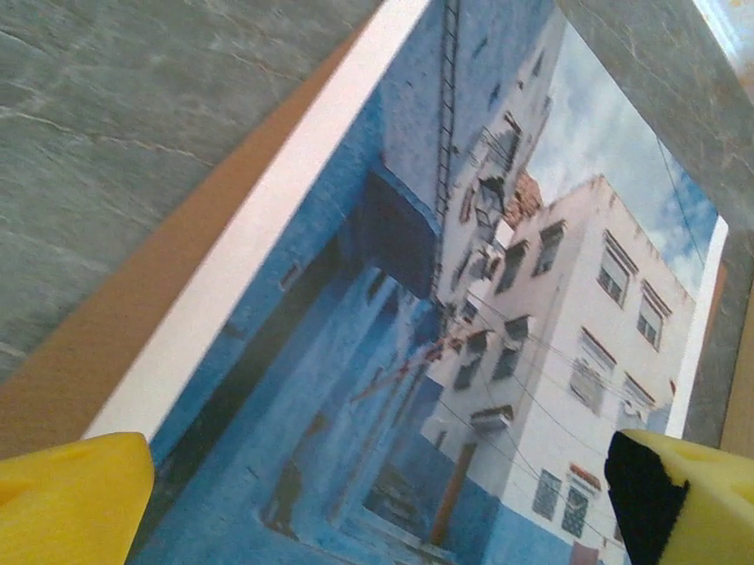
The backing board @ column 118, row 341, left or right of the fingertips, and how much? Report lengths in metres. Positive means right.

-0.079

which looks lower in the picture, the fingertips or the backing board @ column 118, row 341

the fingertips

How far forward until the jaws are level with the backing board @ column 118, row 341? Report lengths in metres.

0.048

